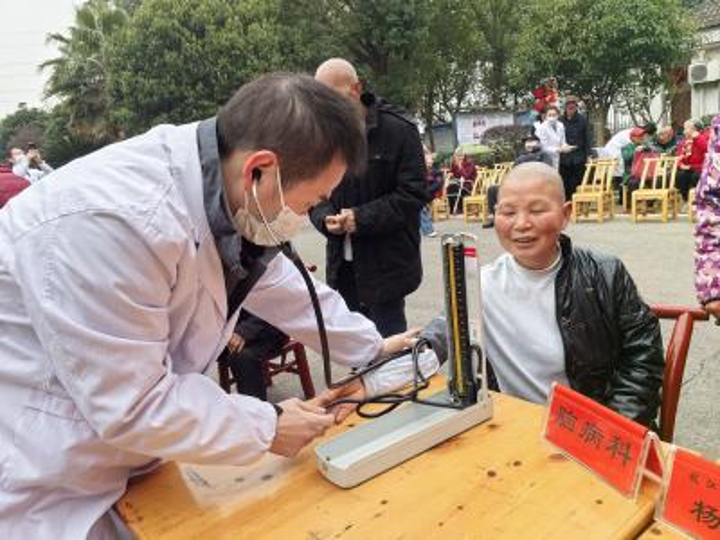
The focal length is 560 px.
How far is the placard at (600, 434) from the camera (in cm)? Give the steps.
Opposite edges: (547, 414), (645, 465)
True span ≈ 17.7 cm
Apparent span = √((645 − 547)² + (465 − 414)²) = 110 px
Depth = focal length × true span / apparent span = 560 × 17.7 / 110 = 90.1 cm
